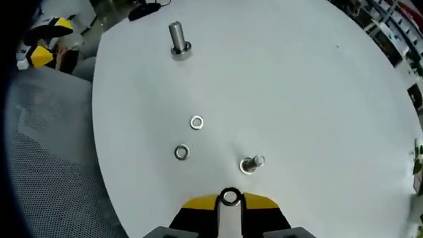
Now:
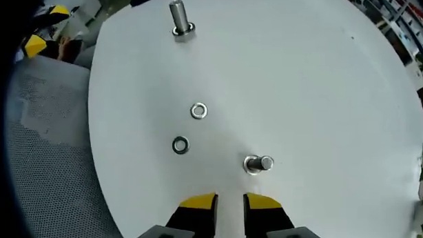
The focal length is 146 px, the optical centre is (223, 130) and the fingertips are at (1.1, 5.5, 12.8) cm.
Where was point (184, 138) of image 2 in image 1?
[185, 146]
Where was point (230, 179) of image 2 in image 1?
[228, 180]
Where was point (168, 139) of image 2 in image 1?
[170, 147]
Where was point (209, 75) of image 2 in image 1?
[204, 90]
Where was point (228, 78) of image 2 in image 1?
[221, 93]
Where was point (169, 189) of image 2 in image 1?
[170, 193]
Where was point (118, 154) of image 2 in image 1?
[124, 162]
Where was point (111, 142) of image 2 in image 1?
[117, 151]
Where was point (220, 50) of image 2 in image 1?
[214, 67]
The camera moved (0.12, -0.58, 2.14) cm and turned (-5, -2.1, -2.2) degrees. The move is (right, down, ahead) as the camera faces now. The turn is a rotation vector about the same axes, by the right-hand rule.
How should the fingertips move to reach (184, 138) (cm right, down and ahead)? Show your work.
Match in image 1: (185, 146)
Lens distortion: small
Corrected for the turn = (185, 146) rotated by (5, 2.1, 2.2) degrees = (191, 132)
Shift in x = 191 - 184 = 7 px, too small to triangulate
Depth ~ 14.9 cm
Right of the camera = (x - centre x) * depth / focal length = (184 - 223) * 14.9 / 146 = -4.0 cm
Down from the camera = (y - centre y) * depth / focal length = (138 - 130) * 14.9 / 146 = 0.8 cm
Offset = (right, down, depth) - fingertips = (-4.0, 0.8, 14.9) - (1.1, 5.5, 12.8) = (-5.1, -4.7, 2.1) cm
If I closed now, would that point be between the fingertips? no
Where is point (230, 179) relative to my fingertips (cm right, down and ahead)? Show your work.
Match in image 1: (228, 180)
Lens distortion: too large to triangulate
Depth ~ 13.8 cm
Right of the camera ~ 0.6 cm
Down from the camera ~ 4.8 cm
Offset = (right, down, depth) - fingertips = (0.6, 4.8, 13.8) - (1.1, 5.5, 12.8) = (-0.5, -0.7, 1.0) cm
If I closed now, would that point be between the fingertips? maybe
